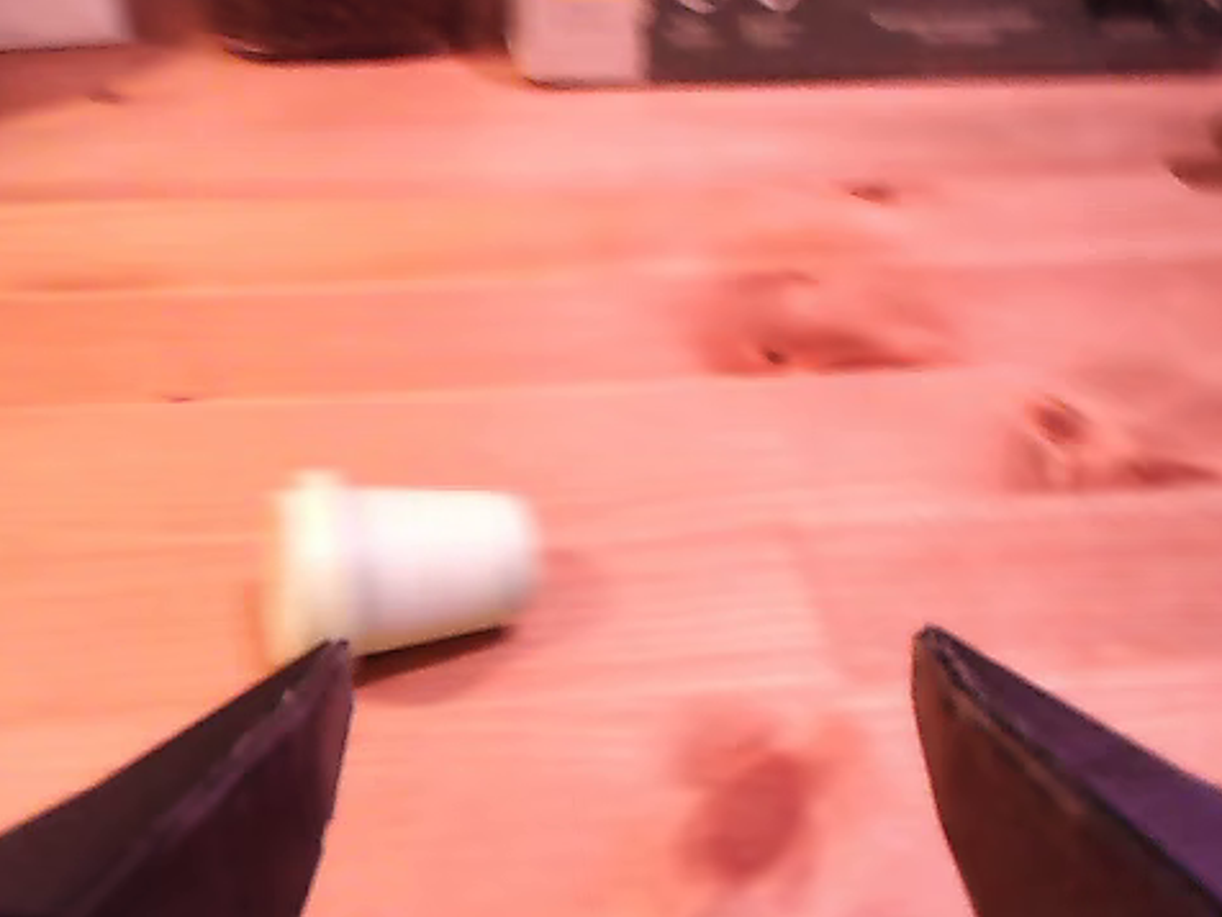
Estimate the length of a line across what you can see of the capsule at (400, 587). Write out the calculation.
Real size ≈ 2.8 cm
Edges: (400, 489), (400, 648)
Size in pixels = 648 − 489 = 159 px
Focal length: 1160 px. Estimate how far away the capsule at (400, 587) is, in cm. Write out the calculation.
Distance = focal length × real size / size in pixels = 1160 × 2.8 / 159 = 20.4 cm
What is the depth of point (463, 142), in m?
0.380
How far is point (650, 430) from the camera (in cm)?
27.0
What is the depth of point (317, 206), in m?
0.344
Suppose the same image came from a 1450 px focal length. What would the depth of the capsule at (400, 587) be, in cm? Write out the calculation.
Distance = focal length × real size / size in pixels = 1450 × 2.8 / 159 = 25.5 cm
